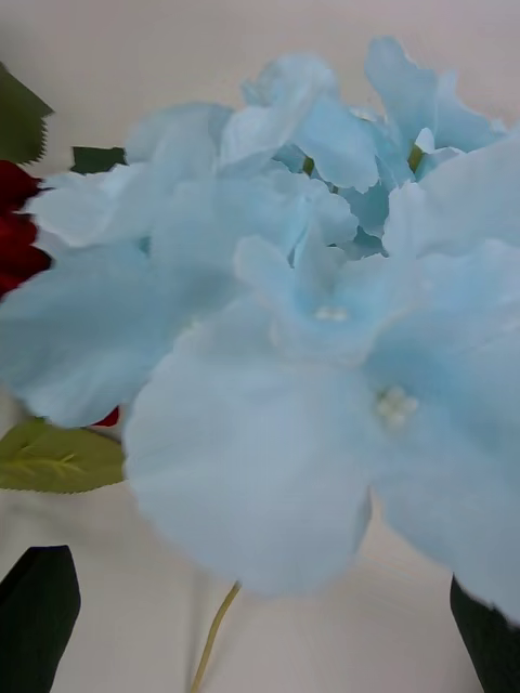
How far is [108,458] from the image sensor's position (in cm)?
19.8

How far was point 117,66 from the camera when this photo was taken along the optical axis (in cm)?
16.8

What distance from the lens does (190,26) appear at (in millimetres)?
160

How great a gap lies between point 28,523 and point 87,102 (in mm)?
201

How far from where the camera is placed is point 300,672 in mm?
202

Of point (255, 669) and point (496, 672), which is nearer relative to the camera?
point (496, 672)

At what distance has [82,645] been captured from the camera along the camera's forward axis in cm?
22.4

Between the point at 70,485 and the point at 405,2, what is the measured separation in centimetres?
24.0

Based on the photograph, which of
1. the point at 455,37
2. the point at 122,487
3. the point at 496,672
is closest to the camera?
the point at 496,672

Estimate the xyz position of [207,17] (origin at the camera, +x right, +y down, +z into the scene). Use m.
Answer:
(-0.018, -0.124, 0.158)

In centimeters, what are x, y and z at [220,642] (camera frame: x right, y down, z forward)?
(-1.7, 14.5, 20.7)

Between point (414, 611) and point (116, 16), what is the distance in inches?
10.86

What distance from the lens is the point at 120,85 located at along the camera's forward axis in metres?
0.169

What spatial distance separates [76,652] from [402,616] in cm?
17.2

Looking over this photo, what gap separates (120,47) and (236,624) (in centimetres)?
25.9

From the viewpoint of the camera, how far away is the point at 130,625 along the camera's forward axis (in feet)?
0.708

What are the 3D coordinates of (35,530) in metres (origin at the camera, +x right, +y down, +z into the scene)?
(-0.112, 0.093, 0.216)

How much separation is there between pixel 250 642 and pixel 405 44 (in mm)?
262

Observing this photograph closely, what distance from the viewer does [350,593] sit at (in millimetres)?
189

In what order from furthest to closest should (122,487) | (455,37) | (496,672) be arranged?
(122,487)
(455,37)
(496,672)

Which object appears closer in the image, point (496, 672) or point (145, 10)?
point (496, 672)

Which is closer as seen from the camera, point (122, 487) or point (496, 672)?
point (496, 672)

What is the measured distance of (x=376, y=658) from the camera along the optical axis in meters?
0.193
